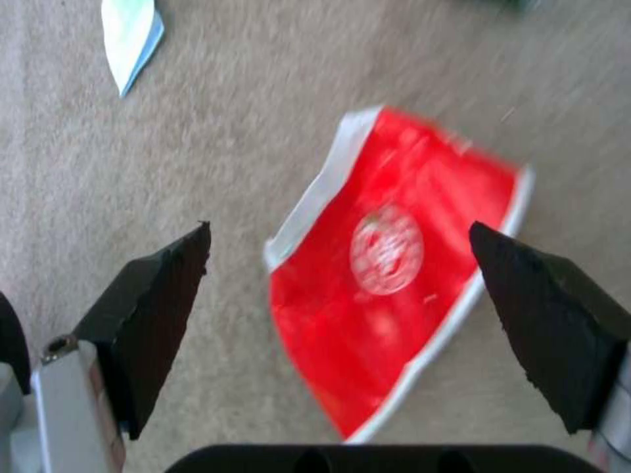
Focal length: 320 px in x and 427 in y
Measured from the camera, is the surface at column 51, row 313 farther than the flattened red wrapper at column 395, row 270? yes
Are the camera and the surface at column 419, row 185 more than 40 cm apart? no
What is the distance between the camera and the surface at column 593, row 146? around 17.6 cm
